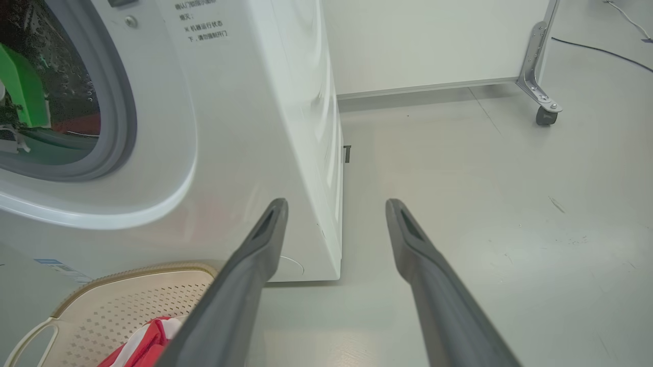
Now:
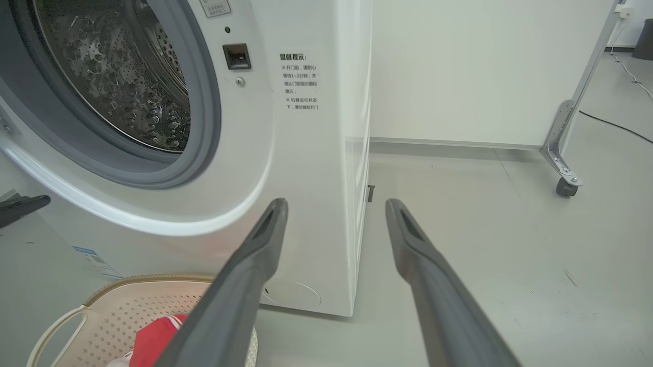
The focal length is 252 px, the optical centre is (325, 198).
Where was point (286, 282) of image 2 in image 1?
hidden
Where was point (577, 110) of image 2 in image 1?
[550, 34]
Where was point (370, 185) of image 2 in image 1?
[346, 146]
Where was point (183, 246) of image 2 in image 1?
[141, 238]
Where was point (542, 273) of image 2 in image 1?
[529, 206]
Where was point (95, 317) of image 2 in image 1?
[68, 327]
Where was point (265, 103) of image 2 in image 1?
[168, 44]
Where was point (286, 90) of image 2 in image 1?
[181, 17]
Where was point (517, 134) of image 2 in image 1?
[490, 67]
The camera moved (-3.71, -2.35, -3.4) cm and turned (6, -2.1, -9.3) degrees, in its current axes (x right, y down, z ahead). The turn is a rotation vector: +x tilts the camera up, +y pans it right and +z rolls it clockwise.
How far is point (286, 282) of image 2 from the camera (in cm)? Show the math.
In image 1: hidden, so can't triangulate
Estimated depth ≈ 42.4 cm
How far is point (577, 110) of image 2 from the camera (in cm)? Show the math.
In image 1: (550, 34)
Lens distortion: too large to triangulate
Estimated depth ≈ 69.9 cm
